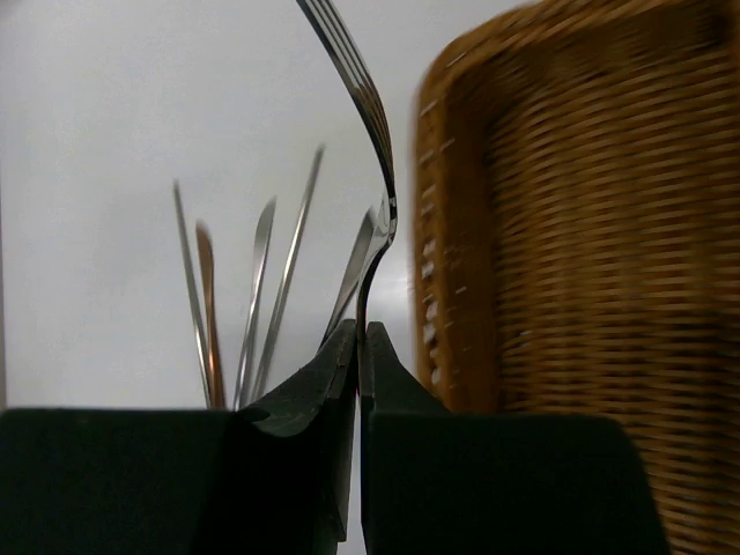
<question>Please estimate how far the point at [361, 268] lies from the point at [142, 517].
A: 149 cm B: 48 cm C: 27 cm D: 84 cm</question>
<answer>C</answer>
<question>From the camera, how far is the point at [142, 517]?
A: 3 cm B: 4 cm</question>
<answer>A</answer>
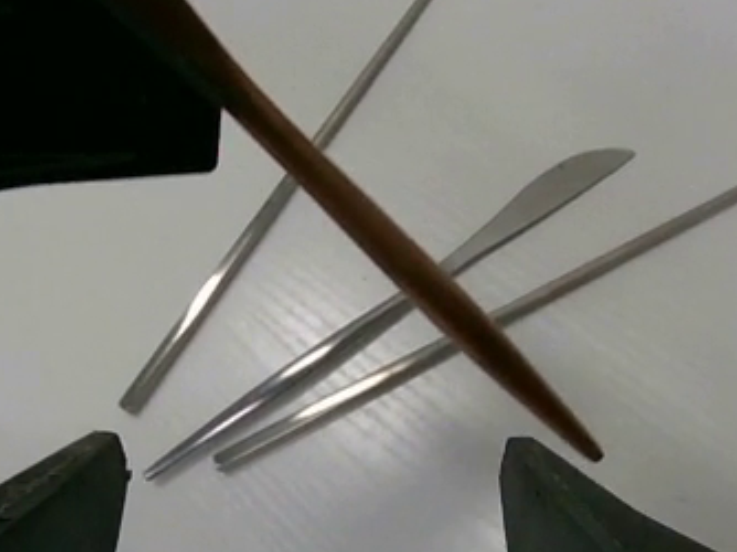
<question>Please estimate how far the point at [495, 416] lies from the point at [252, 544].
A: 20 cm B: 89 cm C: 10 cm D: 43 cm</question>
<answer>C</answer>
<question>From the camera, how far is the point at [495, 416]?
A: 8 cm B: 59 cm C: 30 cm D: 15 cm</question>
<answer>C</answer>
